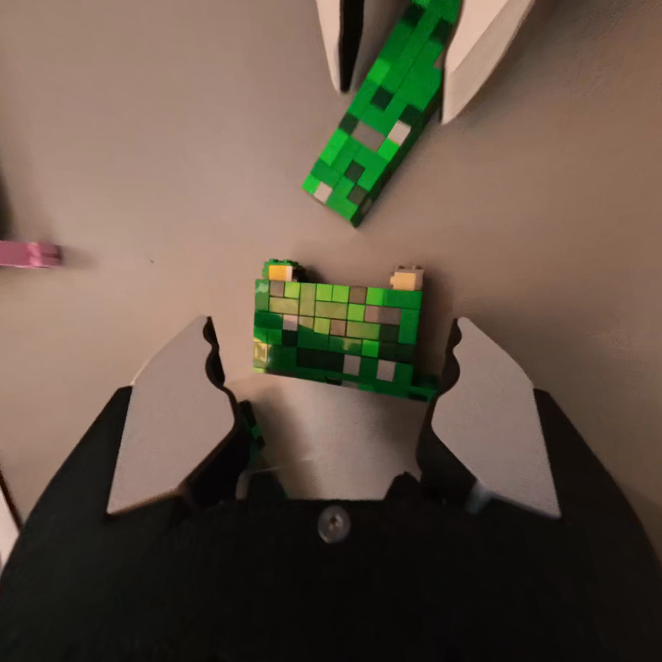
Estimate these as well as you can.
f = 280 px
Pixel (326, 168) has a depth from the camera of 5.5 inches.
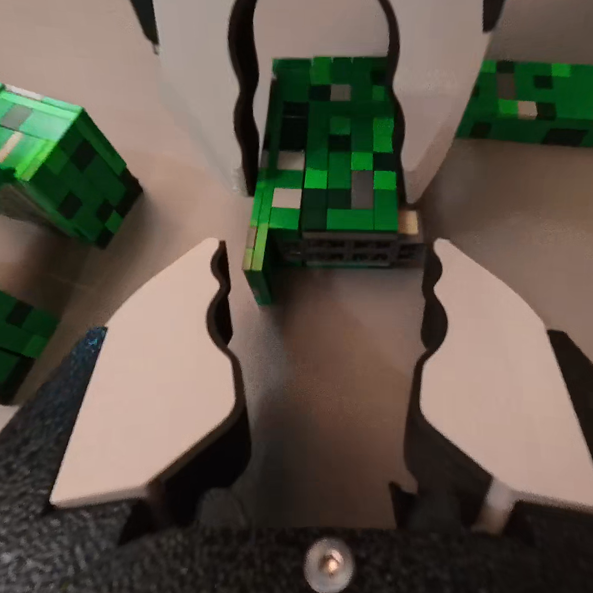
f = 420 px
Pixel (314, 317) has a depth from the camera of 6.4 inches.
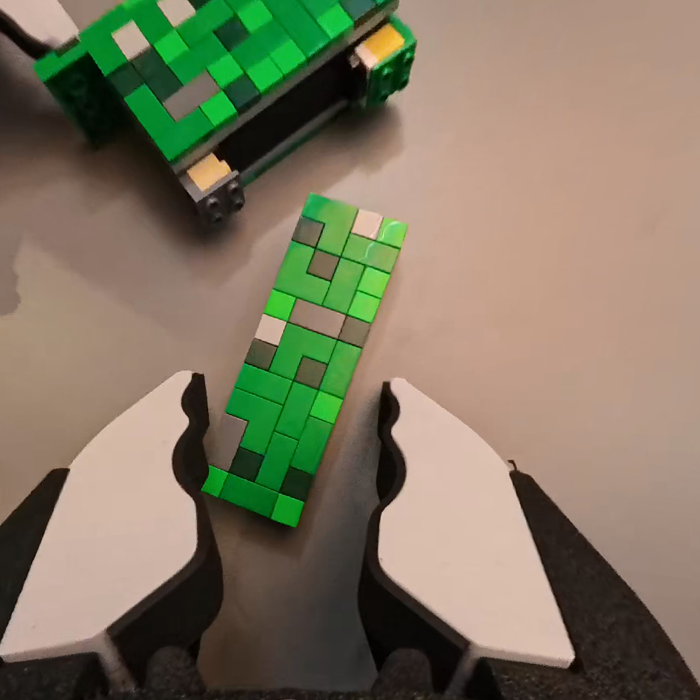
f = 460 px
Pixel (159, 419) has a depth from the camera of 3.9 inches.
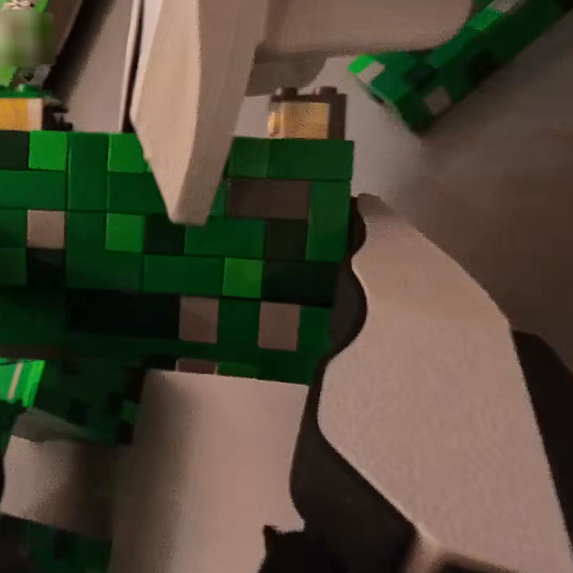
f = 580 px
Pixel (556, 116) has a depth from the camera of 7.4 inches.
